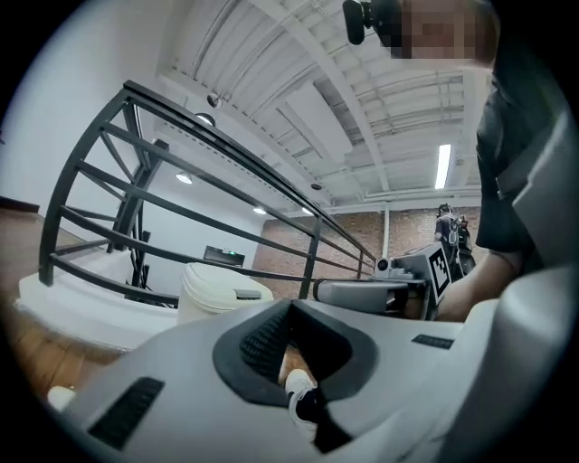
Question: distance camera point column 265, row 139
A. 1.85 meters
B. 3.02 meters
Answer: B

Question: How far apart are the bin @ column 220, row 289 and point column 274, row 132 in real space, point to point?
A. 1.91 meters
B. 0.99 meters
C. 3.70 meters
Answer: C

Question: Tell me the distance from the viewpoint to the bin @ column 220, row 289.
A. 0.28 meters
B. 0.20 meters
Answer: A

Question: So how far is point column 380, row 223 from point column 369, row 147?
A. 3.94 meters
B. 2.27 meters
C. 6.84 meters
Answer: B

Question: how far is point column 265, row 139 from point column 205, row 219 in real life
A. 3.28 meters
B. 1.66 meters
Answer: A

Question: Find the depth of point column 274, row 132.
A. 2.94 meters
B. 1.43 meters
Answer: A

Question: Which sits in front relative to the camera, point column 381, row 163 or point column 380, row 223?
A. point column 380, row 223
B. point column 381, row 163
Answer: B

